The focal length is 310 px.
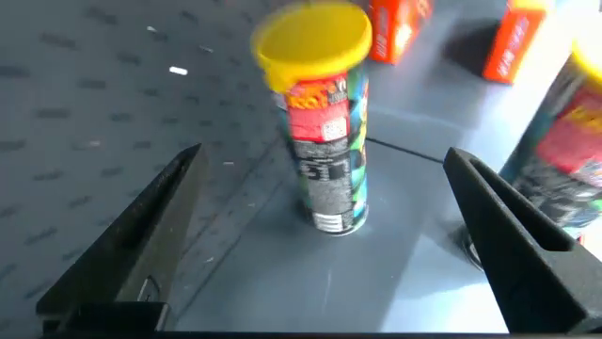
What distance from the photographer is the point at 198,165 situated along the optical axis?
0.368 feet

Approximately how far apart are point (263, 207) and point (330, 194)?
4.70 inches

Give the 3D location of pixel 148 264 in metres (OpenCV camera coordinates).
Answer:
(-0.039, 0.023, 0.077)

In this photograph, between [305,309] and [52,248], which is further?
[305,309]

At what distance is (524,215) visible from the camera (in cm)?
9.0

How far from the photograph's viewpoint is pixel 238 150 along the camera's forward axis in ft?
0.97

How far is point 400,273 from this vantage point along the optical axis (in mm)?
285

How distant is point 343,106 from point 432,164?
8.51 inches

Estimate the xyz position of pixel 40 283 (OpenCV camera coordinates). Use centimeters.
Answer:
(-15.5, 6.5, 17.9)

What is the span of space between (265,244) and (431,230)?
0.17m

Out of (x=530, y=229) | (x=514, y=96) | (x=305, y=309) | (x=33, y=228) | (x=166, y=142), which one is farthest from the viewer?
(x=514, y=96)

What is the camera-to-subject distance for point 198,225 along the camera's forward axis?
0.909 ft

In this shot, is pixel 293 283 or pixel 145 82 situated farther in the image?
pixel 293 283

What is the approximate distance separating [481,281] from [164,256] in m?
0.28

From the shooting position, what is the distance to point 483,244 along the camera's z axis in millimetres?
99

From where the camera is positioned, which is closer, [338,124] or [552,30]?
[338,124]

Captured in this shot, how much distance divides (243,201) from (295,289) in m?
0.10

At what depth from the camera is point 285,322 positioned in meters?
0.27

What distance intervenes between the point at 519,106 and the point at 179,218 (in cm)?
45.3

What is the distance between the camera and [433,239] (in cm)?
30.2

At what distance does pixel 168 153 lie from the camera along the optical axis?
22.7 centimetres

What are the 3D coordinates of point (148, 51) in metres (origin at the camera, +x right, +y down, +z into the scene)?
(-0.097, -0.075, 0.189)

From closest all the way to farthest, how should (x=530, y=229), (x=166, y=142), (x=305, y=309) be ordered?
1. (x=530, y=229)
2. (x=166, y=142)
3. (x=305, y=309)
